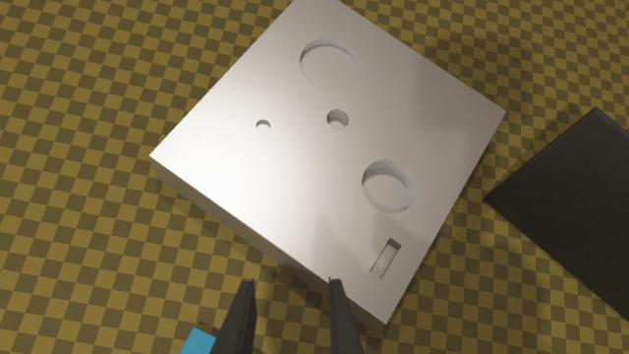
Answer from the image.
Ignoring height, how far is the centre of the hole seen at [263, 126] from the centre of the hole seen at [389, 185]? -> About 9 cm
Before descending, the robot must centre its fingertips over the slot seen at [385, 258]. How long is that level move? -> About 8 cm
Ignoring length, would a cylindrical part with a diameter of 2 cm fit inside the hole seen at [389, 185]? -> Yes
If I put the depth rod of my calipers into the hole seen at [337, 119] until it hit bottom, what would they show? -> About 1 cm
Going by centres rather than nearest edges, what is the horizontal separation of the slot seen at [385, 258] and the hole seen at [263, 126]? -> About 11 cm
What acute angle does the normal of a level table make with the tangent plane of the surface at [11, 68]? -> About 90 degrees
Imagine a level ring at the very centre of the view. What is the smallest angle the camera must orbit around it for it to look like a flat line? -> About 67 degrees
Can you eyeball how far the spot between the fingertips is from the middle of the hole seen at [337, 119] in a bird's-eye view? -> About 14 cm
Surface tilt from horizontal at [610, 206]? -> About 72 degrees
